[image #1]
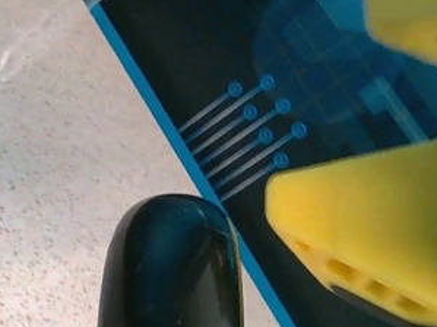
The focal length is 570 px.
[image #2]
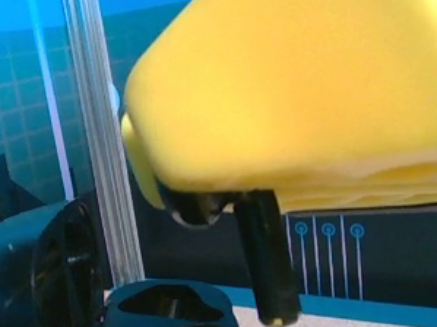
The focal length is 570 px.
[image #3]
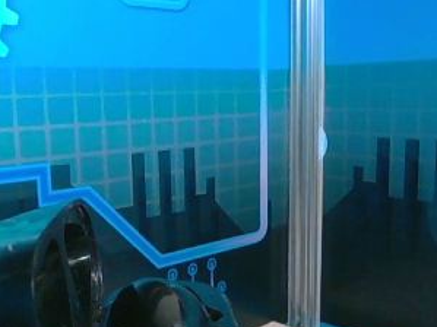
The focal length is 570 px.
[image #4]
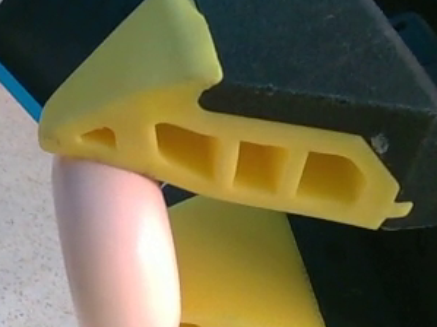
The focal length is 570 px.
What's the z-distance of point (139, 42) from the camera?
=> As far as I can tell, point (139, 42) is 100 mm from the camera.
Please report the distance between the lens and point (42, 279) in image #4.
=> The camera sees point (42, 279) in image #4 at a depth of 455 mm.
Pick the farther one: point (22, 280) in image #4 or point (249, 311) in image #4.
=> Of point (22, 280) in image #4 and point (249, 311) in image #4, the one sitting further away is point (22, 280) in image #4.
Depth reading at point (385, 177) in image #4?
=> Point (385, 177) in image #4 appears at a camera distance of 91 mm.
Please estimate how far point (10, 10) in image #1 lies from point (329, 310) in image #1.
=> Straight-line distance, point (10, 10) in image #1 to point (329, 310) in image #1: 493 mm.
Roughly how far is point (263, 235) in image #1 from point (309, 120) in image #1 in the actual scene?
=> Straight-line distance, point (263, 235) in image #1 to point (309, 120) in image #1: 153 mm.
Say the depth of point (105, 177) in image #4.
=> As far as I can tell, point (105, 177) in image #4 is 100 mm from the camera.
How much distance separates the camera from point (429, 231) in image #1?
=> Relative to the camera, point (429, 231) in image #1 sits at a depth of 170 mm.
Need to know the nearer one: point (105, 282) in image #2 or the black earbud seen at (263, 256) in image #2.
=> Between point (105, 282) in image #2 and the black earbud seen at (263, 256) in image #2, the lens is nearest to the black earbud seen at (263, 256) in image #2.
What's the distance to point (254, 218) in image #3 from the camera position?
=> The photo places point (254, 218) in image #3 at a depth of 873 mm.
